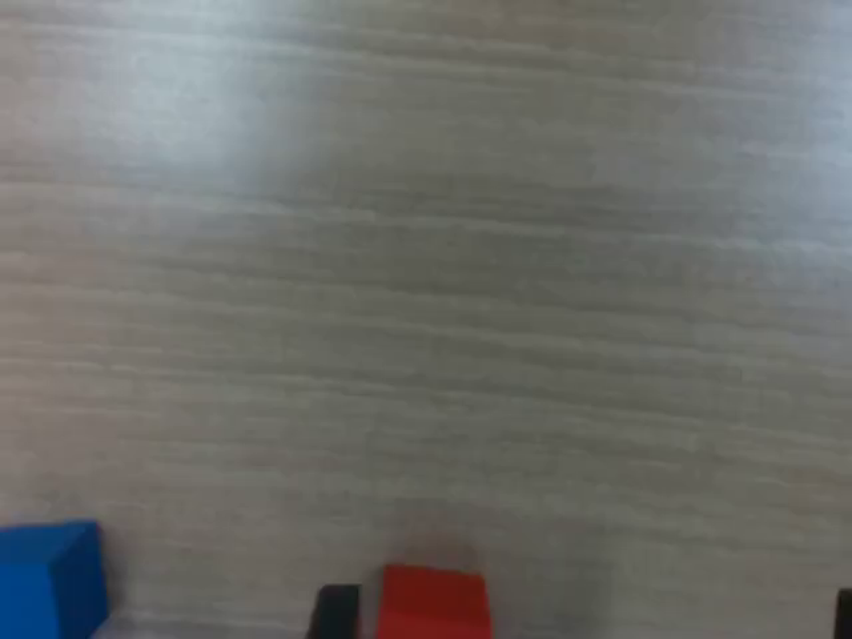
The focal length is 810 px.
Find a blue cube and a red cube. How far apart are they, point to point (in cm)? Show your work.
Blue cube: pixel (51, 571), depth ≈ 17.6 cm
Red cube: pixel (427, 605), depth ≈ 18.2 cm
Gap across the image ≈ 8.1 cm
Depth gap = 18.2 - 17.6 = 0.6 cm
Distance = √(gap across the image² + depth gap²) = √(8.1² + 0.6²) = 8.1 cm
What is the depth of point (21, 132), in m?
0.19
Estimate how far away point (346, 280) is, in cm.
19.5
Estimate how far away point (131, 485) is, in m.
0.20
